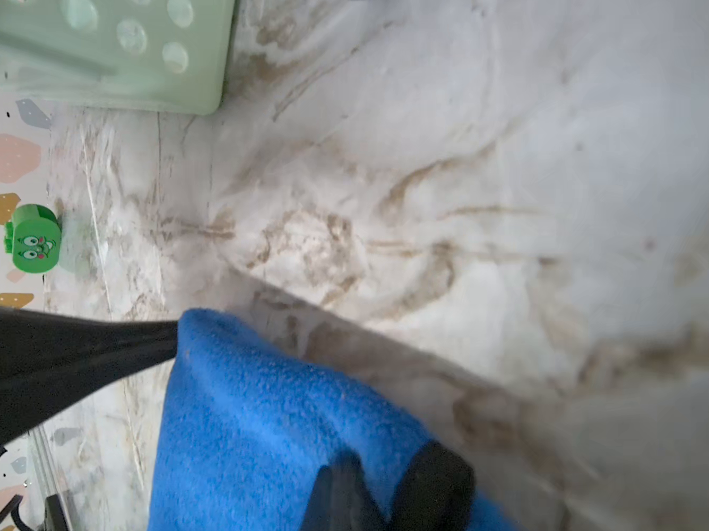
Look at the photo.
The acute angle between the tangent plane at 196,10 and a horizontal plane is 89°.
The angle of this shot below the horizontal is 50°.
